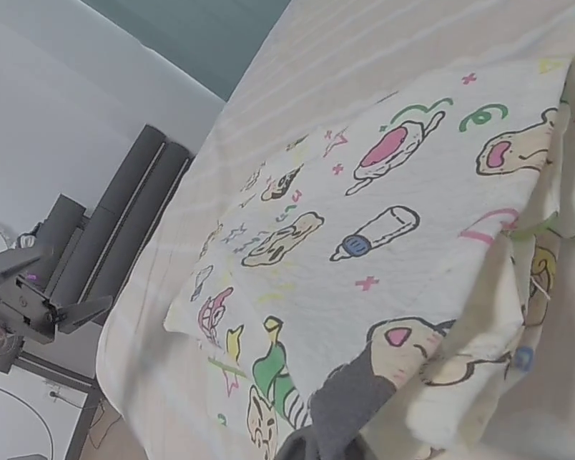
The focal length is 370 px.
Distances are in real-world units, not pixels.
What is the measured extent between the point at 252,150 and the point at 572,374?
1.588 feet

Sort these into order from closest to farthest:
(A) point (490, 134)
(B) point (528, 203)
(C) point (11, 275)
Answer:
(B) point (528, 203) < (A) point (490, 134) < (C) point (11, 275)

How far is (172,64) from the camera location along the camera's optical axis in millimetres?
2318

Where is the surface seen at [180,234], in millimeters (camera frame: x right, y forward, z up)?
(-177, 604, -7)

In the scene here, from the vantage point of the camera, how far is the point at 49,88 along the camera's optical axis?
6.868ft

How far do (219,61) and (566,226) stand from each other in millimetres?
2381

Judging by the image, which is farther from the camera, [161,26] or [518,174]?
[161,26]

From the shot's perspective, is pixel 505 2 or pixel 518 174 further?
pixel 505 2

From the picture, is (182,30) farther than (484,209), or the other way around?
(182,30)

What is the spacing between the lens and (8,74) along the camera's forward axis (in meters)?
1.95

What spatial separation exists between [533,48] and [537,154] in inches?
5.36

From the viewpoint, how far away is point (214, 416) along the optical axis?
254 millimetres

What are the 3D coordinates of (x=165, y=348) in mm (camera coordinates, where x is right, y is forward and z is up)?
(-141, 403, -134)

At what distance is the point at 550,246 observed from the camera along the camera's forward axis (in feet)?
0.41

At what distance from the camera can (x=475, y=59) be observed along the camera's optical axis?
230 mm

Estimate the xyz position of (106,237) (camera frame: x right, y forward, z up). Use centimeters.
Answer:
(-102.1, 198.4, -3.8)

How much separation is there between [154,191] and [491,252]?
2.26 m

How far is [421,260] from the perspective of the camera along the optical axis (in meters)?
0.11

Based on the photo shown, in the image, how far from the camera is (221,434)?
240mm

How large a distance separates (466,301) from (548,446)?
65mm

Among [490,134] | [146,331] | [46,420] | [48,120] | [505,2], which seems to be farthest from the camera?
[48,120]

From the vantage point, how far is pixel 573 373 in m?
0.10

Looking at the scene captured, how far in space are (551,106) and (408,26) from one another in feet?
0.91
